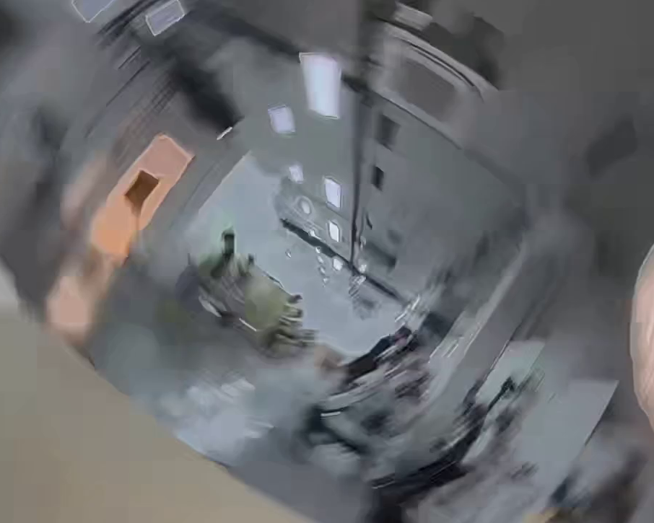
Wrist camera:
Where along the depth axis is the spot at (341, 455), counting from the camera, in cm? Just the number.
340.0
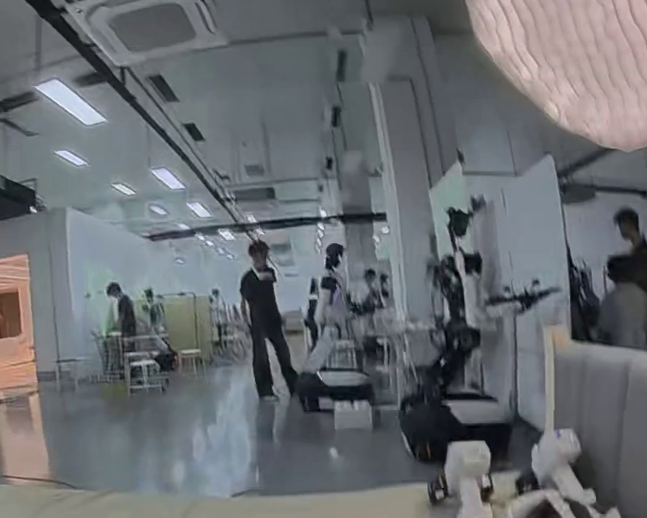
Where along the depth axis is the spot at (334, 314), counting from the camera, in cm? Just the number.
424.9
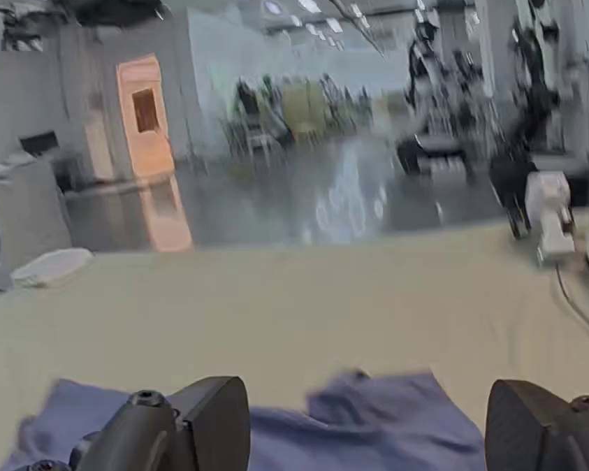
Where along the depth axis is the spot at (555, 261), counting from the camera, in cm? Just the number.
71.3
